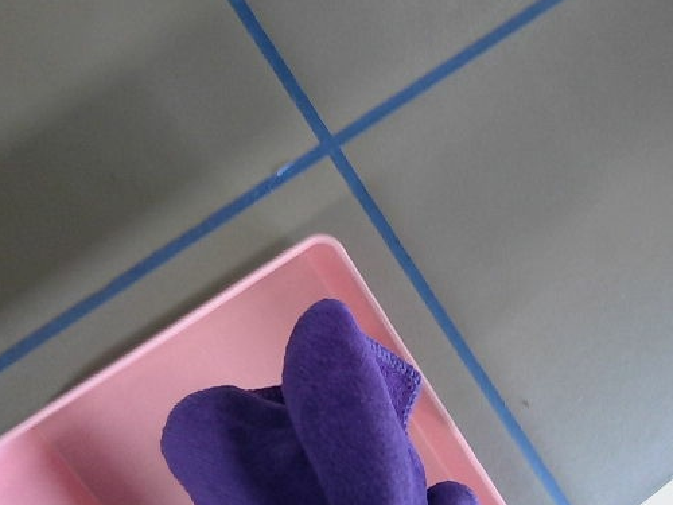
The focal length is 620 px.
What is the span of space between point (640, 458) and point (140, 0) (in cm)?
52.3

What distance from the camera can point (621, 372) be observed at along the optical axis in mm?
508

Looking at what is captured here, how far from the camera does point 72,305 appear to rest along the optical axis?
42.4 cm

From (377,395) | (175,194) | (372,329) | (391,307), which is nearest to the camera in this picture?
(377,395)

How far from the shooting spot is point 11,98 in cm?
41.0

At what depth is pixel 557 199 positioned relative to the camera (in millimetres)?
488

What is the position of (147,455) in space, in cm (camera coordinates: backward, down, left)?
(-43.6, 14.4, 13.4)

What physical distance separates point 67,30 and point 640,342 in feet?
1.605

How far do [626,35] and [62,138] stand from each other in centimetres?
42.5

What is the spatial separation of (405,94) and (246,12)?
4.92 inches

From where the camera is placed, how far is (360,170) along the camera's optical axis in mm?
456

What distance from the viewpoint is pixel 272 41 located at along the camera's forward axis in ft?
1.441

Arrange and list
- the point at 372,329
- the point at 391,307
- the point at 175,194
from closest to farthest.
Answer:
1. the point at 372,329
2. the point at 175,194
3. the point at 391,307

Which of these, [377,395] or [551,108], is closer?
[377,395]

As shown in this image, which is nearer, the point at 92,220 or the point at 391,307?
the point at 92,220

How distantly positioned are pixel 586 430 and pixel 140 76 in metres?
0.436

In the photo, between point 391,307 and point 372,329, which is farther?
point 391,307

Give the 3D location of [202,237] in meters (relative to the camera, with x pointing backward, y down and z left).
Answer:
(-0.437, -0.010, 0.094)

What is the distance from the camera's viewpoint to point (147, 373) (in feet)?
1.422

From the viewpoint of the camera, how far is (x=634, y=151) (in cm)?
49.8

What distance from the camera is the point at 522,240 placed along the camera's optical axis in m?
0.484

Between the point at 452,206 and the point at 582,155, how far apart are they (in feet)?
0.373

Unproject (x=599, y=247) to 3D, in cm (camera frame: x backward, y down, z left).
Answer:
(-49.8, -0.4, -21.1)
